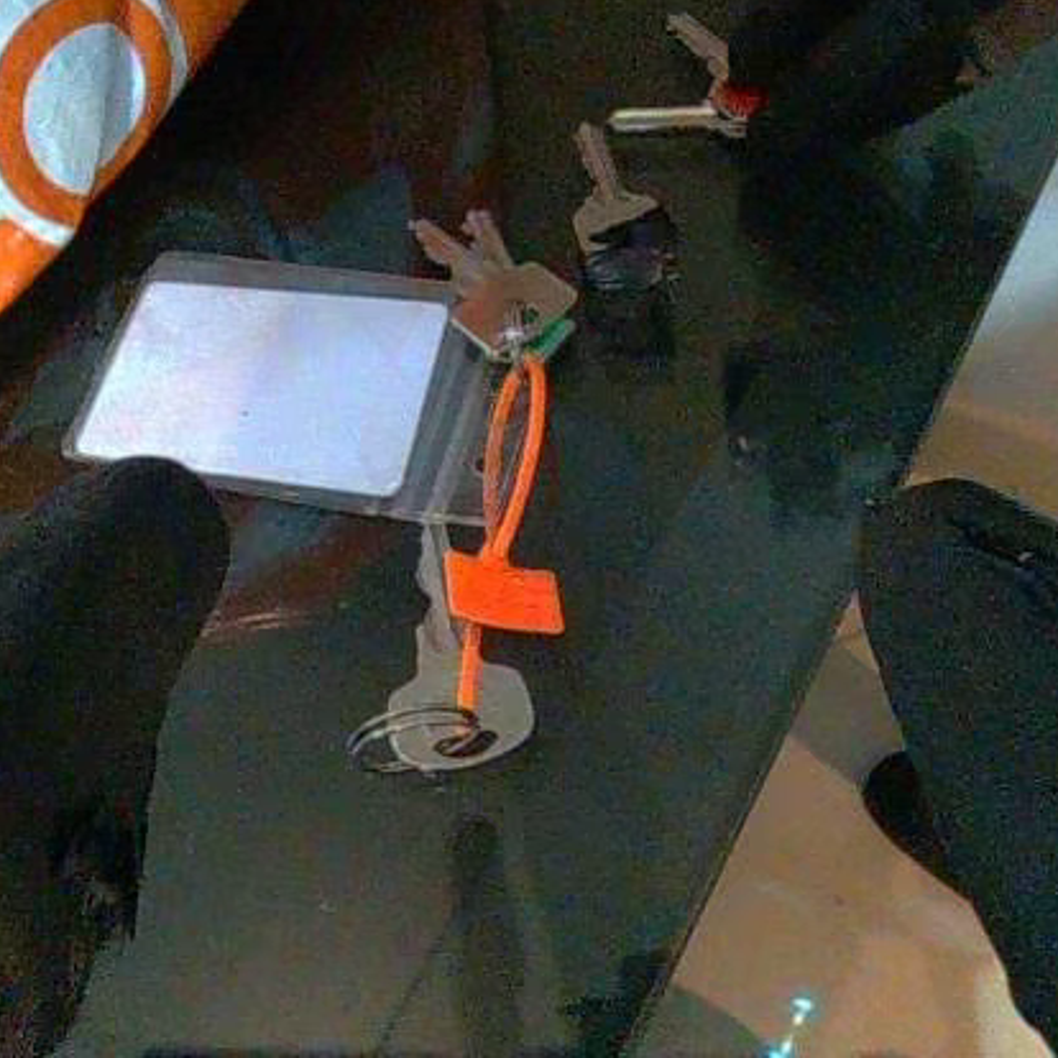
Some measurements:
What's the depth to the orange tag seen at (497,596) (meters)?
0.204 m
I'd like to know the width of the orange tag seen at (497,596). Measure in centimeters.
1.3 cm
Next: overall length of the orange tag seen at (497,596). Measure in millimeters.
23 mm
